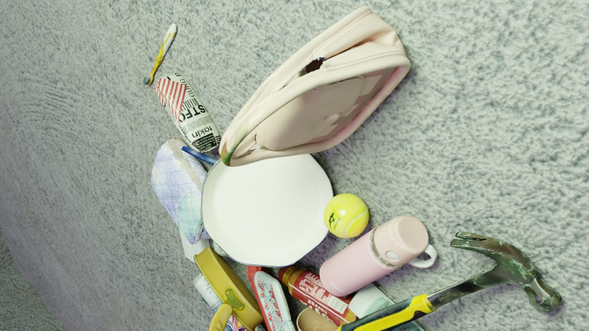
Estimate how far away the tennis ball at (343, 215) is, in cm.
77.1
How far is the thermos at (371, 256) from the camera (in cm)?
77.4
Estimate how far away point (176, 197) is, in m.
1.03
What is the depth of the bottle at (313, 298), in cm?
92.1
